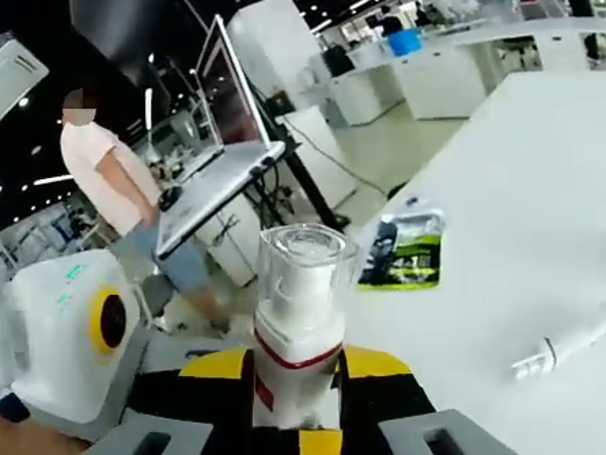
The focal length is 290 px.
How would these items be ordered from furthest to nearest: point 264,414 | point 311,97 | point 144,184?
point 311,97 > point 144,184 > point 264,414

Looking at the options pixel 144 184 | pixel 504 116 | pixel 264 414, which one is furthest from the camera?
pixel 144 184

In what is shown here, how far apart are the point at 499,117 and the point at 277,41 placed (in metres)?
4.211

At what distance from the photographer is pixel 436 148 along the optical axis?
221.0 centimetres

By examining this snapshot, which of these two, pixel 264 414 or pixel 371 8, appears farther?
pixel 371 8

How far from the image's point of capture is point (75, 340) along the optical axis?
0.230 ft

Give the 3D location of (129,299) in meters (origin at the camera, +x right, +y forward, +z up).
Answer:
(-0.078, 0.110, -0.033)

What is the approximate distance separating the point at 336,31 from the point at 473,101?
3.868m

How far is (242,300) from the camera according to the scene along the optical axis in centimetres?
180.0

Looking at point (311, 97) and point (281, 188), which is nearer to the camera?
point (281, 188)

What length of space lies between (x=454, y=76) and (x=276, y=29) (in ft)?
9.522

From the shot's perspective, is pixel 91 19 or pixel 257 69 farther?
pixel 257 69

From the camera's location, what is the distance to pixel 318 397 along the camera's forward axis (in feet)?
0.327

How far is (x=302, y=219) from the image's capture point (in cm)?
218.0

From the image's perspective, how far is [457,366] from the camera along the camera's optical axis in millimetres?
225

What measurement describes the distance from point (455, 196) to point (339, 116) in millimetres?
3982

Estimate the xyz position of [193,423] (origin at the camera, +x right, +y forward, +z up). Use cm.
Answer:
(-2.8, 5.7, -5.0)

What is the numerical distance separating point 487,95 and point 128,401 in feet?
10.816

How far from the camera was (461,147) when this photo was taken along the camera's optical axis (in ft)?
1.742

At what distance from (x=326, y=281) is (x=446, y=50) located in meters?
2.880

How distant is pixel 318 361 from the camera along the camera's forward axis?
0.292 feet

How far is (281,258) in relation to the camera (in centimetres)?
8.5

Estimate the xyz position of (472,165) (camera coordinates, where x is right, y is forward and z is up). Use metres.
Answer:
(0.317, 0.463, 0.115)
